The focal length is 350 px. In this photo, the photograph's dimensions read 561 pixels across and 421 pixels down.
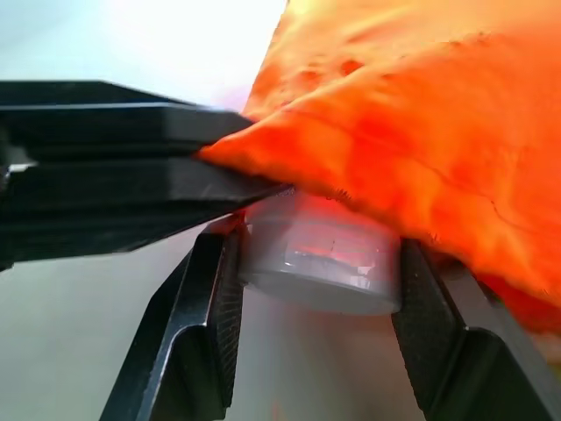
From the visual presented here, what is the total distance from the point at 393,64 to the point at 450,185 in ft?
0.10

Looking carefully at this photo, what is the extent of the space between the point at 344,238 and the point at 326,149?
0.059 feet

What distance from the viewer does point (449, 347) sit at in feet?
0.20

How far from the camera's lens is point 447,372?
0.203 ft

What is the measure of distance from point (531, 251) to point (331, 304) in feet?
0.14

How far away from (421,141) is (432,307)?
32 mm

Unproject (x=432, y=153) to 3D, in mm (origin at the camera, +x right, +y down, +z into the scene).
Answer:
(30, -11, 68)

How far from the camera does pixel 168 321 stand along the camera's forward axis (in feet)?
0.20

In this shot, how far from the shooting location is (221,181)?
2.64 inches

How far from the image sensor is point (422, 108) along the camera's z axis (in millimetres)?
70

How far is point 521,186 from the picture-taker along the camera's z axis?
0.239 ft

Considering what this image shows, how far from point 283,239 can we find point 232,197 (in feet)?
0.04

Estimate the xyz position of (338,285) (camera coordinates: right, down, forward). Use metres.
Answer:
(0.012, 0.015, 0.069)

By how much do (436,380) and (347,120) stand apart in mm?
52

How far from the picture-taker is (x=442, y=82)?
7.3 centimetres

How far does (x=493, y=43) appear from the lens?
78 mm

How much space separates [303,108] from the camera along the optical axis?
0.07 m

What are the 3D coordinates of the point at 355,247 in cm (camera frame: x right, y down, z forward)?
(1.6, 0.8, 7.0)
